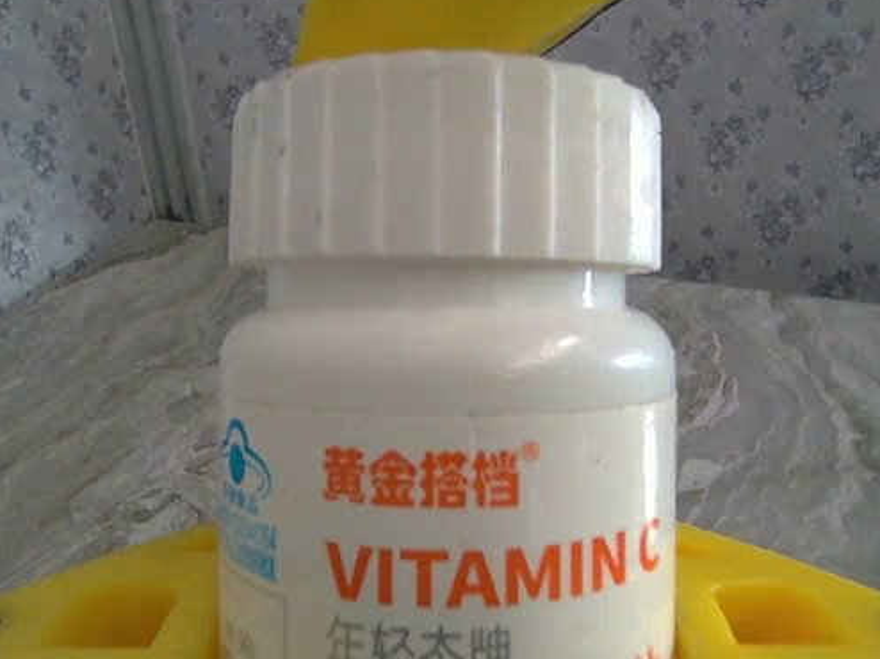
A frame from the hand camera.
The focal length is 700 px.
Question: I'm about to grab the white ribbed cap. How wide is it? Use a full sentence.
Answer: The real width of the white ribbed cap is roughly 1.5 cm.

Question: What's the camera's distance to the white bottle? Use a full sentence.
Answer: The camera sees the white bottle at a depth of 4.9 cm.

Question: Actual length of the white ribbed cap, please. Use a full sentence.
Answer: In the real world, the longest dimension of the white ribbed cap is about 3.6 cm.

